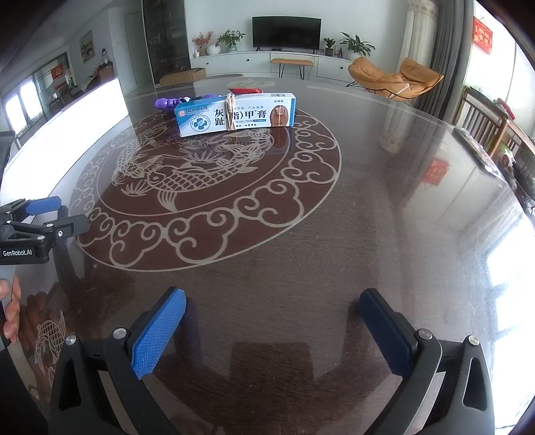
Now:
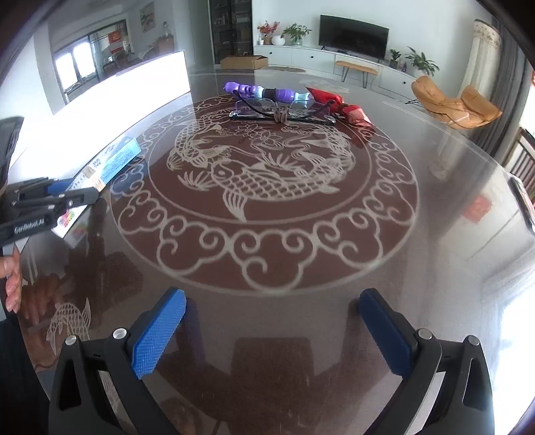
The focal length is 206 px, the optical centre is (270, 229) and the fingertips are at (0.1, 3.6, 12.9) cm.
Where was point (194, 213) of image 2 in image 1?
[136, 215]
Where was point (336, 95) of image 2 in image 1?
[257, 90]
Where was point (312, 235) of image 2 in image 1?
[233, 209]
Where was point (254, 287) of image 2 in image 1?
[187, 262]
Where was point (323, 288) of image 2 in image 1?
[247, 250]
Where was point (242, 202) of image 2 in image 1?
[173, 196]
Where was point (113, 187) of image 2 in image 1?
[71, 212]
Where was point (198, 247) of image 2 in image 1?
[140, 241]
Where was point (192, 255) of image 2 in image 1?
[136, 248]
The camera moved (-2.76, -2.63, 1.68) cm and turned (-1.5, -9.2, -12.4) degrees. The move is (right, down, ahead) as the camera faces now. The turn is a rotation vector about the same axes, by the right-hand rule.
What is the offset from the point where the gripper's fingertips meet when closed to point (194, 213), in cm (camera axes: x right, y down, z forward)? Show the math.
In image 1: (136, 215)
Lens distortion: too large to triangulate
Depth ≈ 15.1 cm
Right of the camera ≈ -5.9 cm
Down from the camera ≈ -1.2 cm
Offset = (right, down, depth) − fingertips = (-5.9, -1.2, 15.1) − (0.1, 3.6, 12.9) = (-6.0, -4.8, 2.2) cm
Between the fingers? no
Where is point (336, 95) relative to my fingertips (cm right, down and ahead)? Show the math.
In image 1: (257, 90)
Lens distortion: too large to triangulate
Depth ≈ 23.9 cm
Right of the camera ≈ 9.4 cm
Down from the camera ≈ -19.2 cm
Offset = (right, down, depth) − fingertips = (9.4, -19.2, 23.9) − (0.1, 3.6, 12.9) = (9.3, -22.8, 11.0) cm
Between the fingers? no
